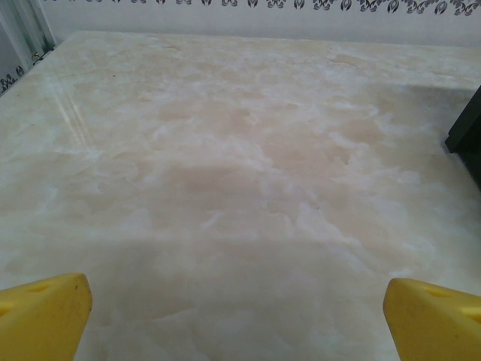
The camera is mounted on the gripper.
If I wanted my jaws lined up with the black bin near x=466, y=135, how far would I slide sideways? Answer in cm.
I'd say 17.6cm right.
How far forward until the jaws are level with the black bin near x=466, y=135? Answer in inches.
I'd say 5.9in.
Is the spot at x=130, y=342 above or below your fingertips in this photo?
In the photo, the spot at x=130, y=342 is below the fingertips.
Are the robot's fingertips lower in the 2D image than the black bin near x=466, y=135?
Yes.
